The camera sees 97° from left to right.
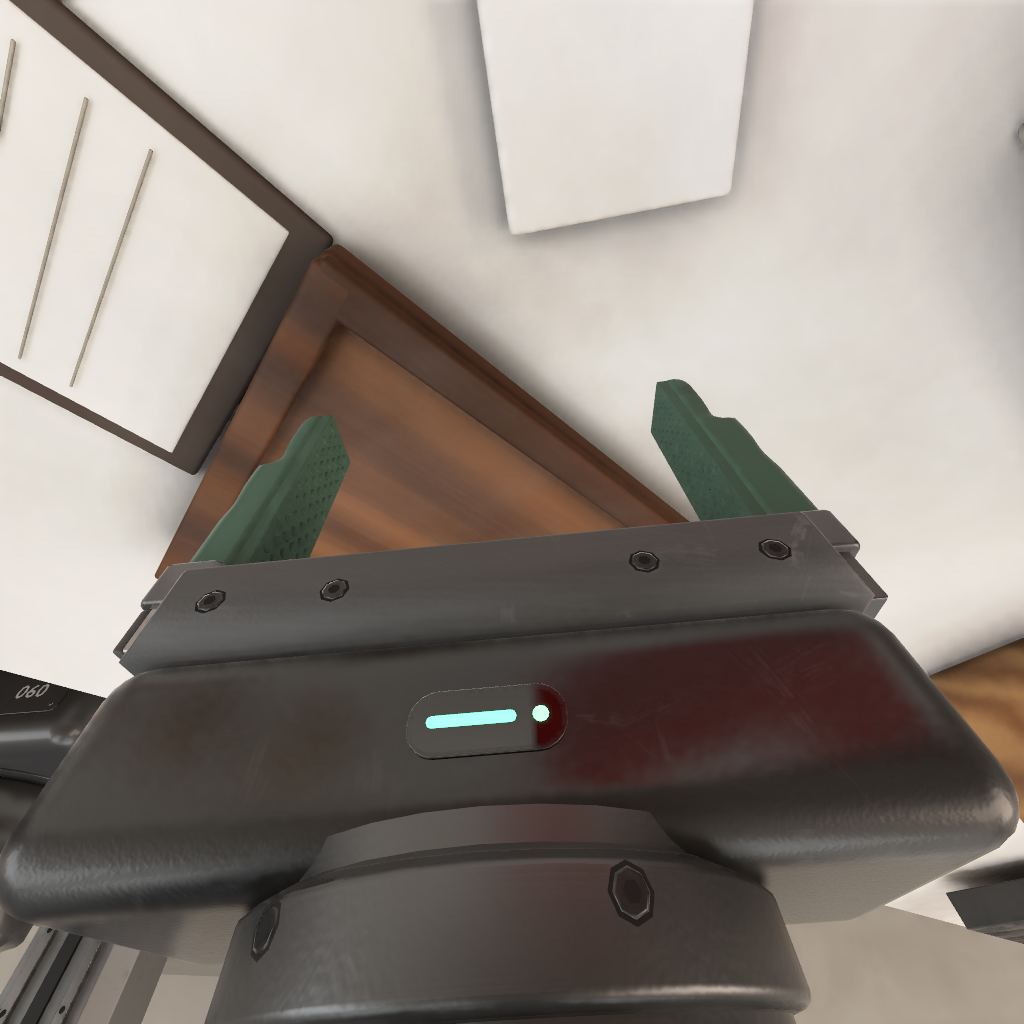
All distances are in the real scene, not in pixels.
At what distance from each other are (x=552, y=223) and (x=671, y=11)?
0.06 metres

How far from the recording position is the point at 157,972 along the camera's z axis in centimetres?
50.1

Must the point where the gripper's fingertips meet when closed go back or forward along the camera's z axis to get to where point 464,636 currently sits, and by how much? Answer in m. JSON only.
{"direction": "back", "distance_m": 0.095}

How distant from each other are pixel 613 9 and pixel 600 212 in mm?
46

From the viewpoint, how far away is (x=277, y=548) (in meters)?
0.11

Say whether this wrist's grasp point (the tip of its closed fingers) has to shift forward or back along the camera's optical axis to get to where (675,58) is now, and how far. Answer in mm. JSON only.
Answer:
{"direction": "back", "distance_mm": 32}

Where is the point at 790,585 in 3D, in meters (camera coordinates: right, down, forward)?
(0.041, 0.011, 0.066)

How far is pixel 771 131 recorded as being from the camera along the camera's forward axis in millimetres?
152

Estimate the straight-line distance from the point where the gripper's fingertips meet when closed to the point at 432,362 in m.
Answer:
0.04

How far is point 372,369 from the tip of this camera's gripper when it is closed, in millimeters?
59

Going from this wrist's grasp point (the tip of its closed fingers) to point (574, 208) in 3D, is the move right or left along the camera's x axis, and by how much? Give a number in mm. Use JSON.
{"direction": "right", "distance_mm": 27}

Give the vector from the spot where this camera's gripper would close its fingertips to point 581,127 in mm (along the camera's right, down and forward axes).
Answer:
(27, -86, -23)

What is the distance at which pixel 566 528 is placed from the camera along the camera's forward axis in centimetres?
23.7

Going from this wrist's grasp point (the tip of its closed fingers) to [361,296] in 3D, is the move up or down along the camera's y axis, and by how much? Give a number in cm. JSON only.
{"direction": "up", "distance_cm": 4.3}

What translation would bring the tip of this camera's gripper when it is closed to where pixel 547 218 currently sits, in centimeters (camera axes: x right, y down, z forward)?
(1.8, -6.8, -0.8)

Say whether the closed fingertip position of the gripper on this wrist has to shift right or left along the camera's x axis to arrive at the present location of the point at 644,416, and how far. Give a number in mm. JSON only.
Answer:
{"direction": "right", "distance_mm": 70}

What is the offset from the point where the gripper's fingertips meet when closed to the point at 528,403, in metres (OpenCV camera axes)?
(0.013, -0.016, 0.035)

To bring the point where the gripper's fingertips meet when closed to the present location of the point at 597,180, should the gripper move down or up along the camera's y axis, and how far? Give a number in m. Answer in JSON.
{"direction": "up", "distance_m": 0.076}

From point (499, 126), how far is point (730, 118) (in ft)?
0.23

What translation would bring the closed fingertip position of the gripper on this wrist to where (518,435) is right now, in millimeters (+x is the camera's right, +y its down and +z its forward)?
(8, -1, 31)
